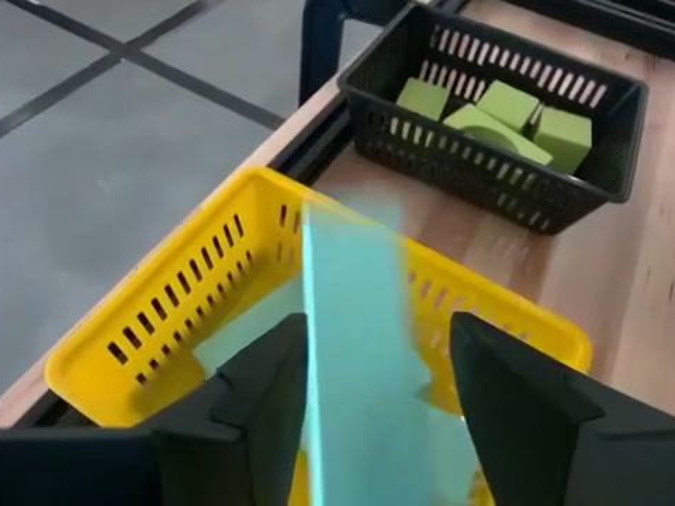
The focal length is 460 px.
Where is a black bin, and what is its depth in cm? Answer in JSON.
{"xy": [439, 48], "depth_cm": 30.8}
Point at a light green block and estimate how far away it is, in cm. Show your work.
Pixel: (504, 103)
Edges: (486, 90), (529, 117)
Size in the image = √((529 - 486)² + (117 - 90)²) = 51 px
True size ≈ 3.1 cm
Distance = focal length · true size / size in the image = 460 · 3.1 / 51 = 28.0 cm
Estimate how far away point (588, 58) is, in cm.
37.6
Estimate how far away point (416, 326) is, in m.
0.204
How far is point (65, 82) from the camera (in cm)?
160.0
